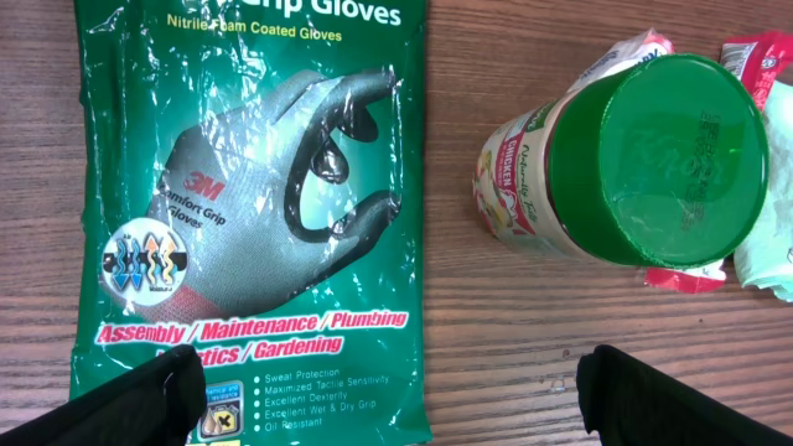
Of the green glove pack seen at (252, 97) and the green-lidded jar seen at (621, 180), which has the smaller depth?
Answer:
Of the green-lidded jar seen at (621, 180) and the green glove pack seen at (252, 97), the one nearer the lens is the green-lidded jar.
